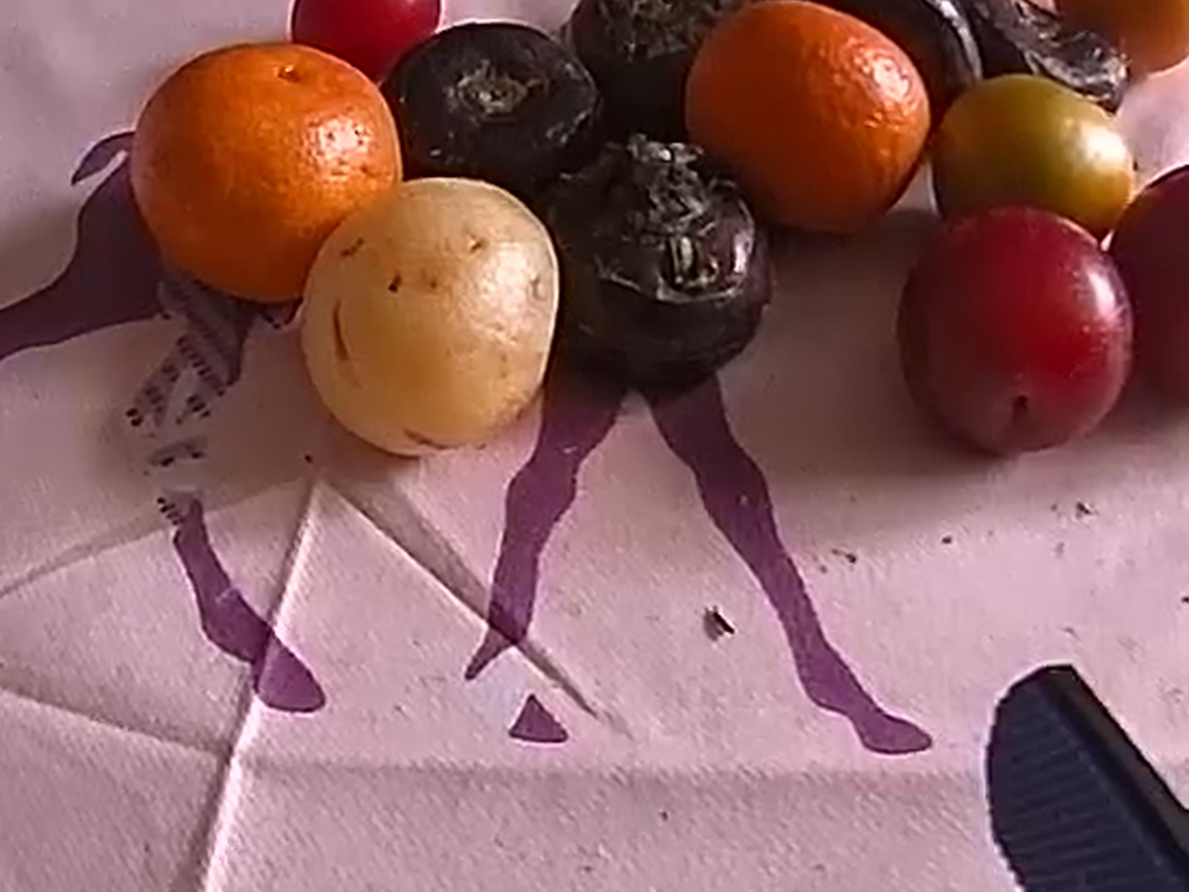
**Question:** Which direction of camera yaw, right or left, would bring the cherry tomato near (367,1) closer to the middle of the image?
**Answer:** left

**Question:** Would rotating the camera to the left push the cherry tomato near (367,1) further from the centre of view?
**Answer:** no

